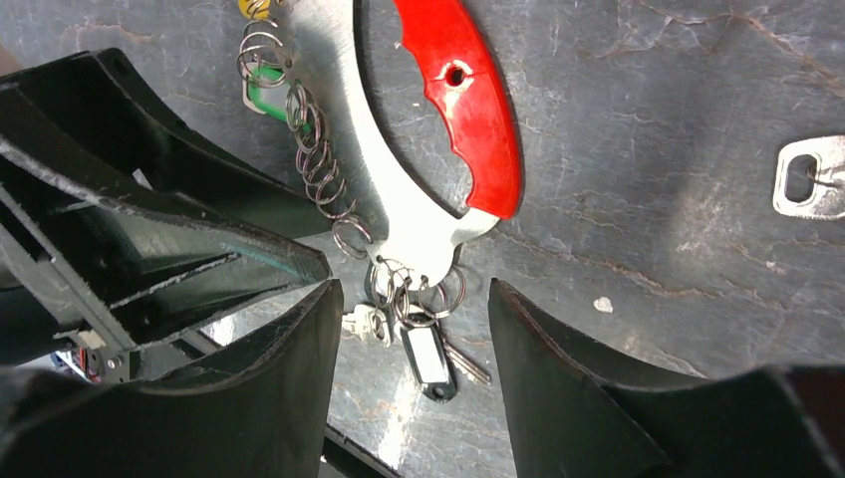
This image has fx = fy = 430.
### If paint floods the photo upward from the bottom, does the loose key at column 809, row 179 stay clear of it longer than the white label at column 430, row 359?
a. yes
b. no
a.

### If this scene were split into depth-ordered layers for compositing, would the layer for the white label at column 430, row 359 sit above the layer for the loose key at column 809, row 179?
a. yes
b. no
b.

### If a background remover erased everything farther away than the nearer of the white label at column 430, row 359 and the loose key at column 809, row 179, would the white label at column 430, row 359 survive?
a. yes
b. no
b.

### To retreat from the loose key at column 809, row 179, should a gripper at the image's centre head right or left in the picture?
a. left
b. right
a.

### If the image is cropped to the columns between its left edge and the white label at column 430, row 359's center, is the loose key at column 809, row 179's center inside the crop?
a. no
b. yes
a.

